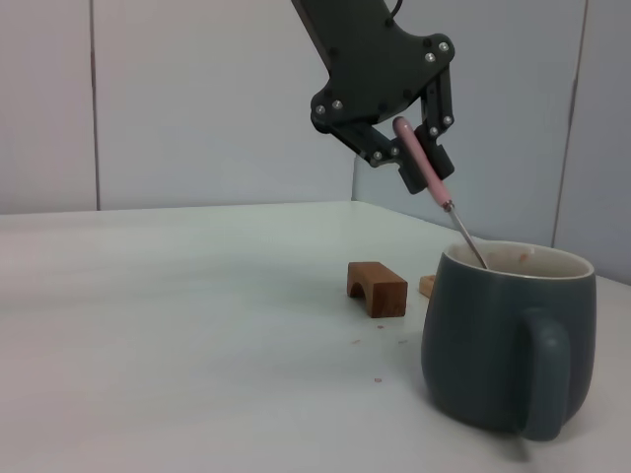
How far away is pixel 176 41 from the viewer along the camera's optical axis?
821mm

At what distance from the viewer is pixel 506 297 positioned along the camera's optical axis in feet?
0.96

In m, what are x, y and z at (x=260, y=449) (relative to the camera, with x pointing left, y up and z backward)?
(0.030, -0.103, -0.291)

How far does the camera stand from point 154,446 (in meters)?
0.29

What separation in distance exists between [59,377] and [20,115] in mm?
522

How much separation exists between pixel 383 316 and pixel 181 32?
545mm

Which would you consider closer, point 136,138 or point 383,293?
point 383,293

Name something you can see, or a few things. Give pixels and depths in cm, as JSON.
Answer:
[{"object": "pink spoon", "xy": [418, 157], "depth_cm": 35.1}]

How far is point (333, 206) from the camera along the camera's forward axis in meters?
0.95

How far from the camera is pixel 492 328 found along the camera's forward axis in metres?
0.30

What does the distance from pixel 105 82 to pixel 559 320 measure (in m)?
0.69

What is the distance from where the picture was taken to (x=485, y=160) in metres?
0.78

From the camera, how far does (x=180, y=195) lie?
2.869ft

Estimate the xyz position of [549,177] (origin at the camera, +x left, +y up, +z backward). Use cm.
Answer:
(-26.7, 7.0, -70.5)

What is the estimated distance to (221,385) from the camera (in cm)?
35.1

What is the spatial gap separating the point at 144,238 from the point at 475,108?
450 millimetres

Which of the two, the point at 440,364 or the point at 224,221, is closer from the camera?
the point at 440,364
